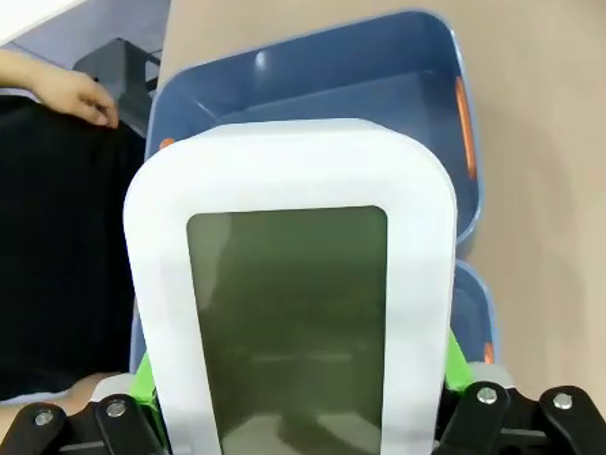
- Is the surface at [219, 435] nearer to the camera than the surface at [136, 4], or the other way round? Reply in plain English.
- Out of the surface at [136, 4] and the surface at [219, 435], closest to the camera is the surface at [219, 435].
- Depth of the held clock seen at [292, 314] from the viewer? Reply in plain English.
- Measured from the camera, the held clock seen at [292, 314] is 9.7 centimetres away.
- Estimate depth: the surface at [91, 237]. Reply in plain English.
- Looking through the camera, the surface at [91, 237] is about 56.7 centimetres away.
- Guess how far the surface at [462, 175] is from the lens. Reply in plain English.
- The surface at [462, 175] has a depth from the camera of 40.8 centimetres.
